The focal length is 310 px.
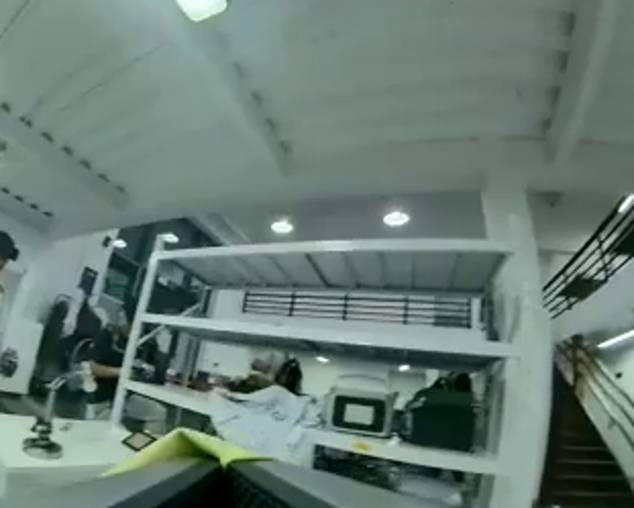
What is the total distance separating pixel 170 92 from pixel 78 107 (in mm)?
814

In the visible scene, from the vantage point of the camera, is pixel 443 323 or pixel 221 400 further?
pixel 443 323

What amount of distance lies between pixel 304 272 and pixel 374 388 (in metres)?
0.77

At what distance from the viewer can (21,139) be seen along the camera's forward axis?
1.85 m

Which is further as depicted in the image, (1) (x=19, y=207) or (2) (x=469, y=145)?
(1) (x=19, y=207)

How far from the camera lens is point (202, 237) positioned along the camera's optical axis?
25.261 feet

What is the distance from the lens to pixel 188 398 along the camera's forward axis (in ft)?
4.18

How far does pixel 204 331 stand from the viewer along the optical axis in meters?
1.63

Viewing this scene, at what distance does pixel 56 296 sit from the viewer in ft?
11.61

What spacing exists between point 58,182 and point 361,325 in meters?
6.72

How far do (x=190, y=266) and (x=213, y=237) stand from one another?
20.642 ft

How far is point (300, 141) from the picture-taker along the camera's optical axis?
89.36 inches

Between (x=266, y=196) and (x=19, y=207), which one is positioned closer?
(x=266, y=196)

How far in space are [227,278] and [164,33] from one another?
1579 millimetres

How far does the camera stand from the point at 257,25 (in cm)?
147.5

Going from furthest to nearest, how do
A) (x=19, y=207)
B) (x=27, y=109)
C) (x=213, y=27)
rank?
(x=19, y=207) → (x=27, y=109) → (x=213, y=27)

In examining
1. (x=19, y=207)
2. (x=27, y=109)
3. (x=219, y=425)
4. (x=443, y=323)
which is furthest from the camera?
(x=443, y=323)

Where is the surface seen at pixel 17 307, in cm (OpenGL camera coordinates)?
(-398.9, -58.5, -287.1)

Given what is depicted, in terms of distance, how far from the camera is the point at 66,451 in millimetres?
702

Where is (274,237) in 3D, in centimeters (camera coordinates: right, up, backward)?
(-110.1, 44.2, -816.9)

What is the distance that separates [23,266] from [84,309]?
1132mm

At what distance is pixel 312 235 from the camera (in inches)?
309.35

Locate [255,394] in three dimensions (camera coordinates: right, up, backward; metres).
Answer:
(-0.273, -0.678, -1.374)
